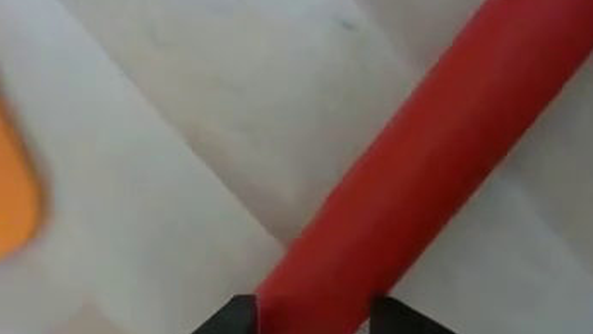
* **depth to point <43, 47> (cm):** 12
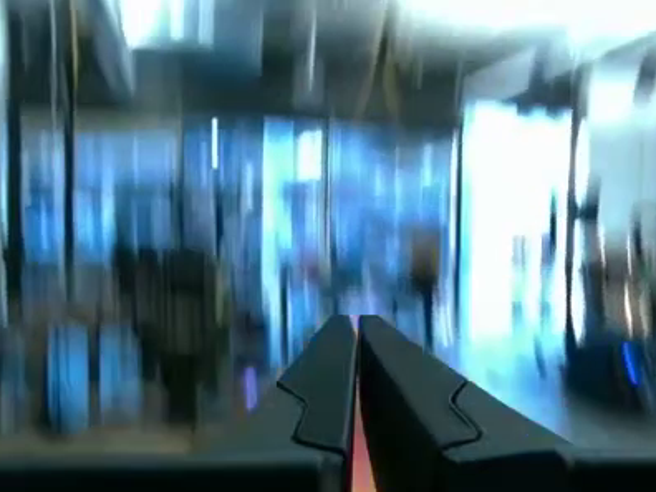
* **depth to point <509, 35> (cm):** 401
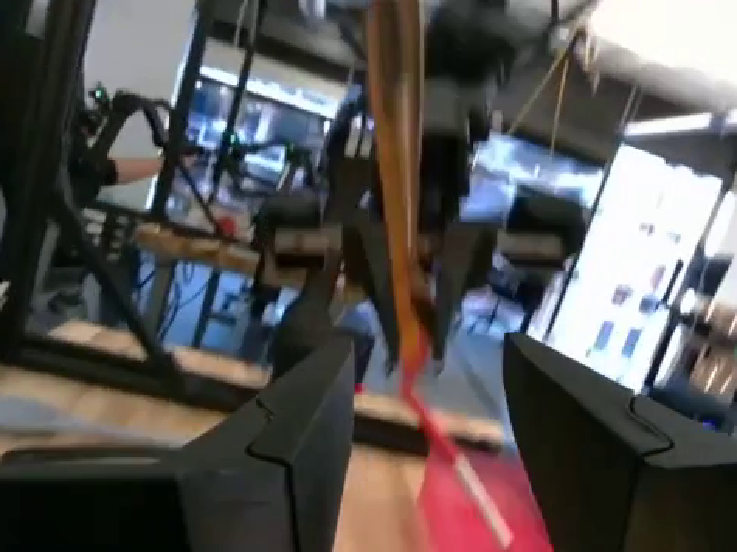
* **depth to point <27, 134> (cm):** 59
